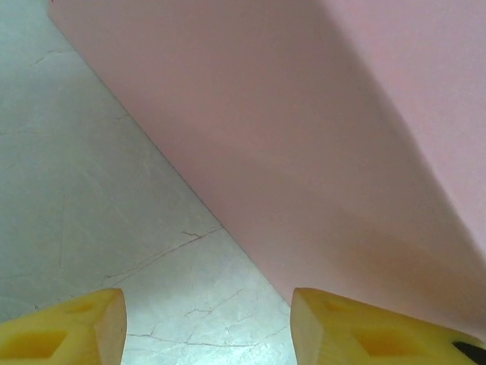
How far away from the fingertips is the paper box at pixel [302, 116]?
5.7 centimeters.
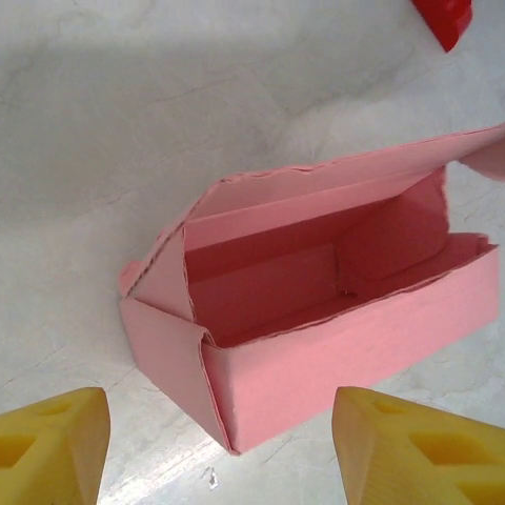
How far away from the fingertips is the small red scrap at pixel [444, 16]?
38.8 centimeters.
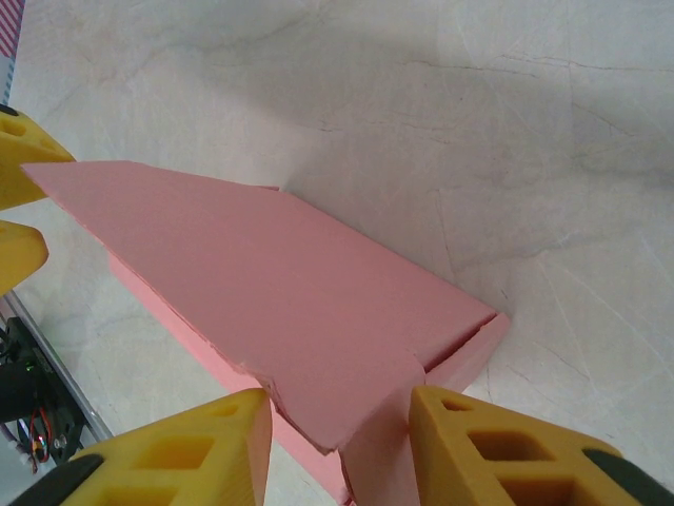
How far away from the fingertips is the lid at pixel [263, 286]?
4.8 centimeters.
